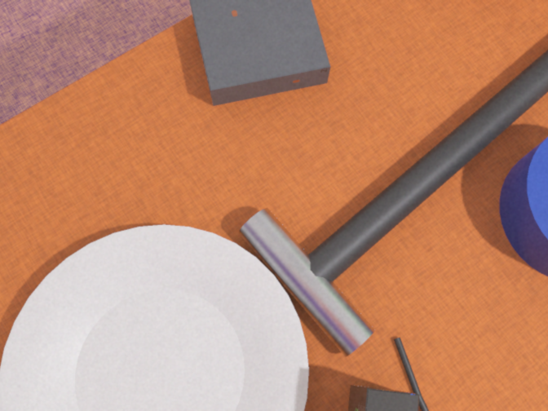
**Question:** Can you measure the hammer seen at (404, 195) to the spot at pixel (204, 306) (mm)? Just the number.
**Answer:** 157

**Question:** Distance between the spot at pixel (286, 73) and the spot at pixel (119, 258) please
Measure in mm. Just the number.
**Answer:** 174

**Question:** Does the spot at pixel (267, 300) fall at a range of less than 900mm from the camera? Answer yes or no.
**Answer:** Yes

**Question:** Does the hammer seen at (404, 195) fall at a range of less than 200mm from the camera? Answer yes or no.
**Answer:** No

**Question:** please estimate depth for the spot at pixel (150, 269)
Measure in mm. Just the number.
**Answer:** 399

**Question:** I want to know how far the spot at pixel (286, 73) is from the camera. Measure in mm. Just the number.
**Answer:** 421

